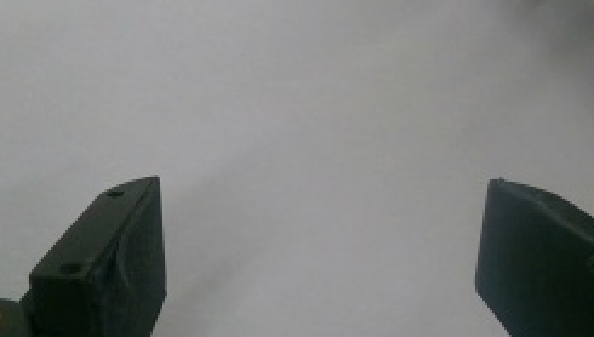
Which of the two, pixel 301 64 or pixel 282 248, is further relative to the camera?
pixel 301 64

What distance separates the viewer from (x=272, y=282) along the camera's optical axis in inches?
6.39

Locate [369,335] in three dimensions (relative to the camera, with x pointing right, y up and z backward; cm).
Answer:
(2.3, -5.4, -16.8)

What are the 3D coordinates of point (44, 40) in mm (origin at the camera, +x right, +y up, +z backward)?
(-83, 42, -170)

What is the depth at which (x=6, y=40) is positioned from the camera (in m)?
0.165

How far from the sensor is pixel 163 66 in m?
0.187

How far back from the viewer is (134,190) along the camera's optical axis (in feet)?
0.309

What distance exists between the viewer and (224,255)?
160mm

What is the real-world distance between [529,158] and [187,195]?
16.9 cm

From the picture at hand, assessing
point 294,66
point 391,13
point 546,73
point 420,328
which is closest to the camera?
point 420,328

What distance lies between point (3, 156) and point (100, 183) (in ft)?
0.090

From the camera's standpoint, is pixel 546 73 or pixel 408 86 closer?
pixel 408 86

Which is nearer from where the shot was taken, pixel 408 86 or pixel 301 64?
pixel 301 64

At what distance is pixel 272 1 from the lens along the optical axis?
0.230 m

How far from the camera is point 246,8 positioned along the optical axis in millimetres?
220

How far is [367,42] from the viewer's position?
0.244 metres

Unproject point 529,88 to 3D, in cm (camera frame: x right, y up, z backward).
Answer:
(12.1, 4.1, -28.3)

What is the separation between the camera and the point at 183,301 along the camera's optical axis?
0.481ft

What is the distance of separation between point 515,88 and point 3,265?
0.810ft

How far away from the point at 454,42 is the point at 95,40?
17.7 centimetres

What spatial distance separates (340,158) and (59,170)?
100 millimetres

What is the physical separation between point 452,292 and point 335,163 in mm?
63

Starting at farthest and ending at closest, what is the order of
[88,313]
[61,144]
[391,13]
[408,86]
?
[391,13] → [408,86] → [61,144] → [88,313]
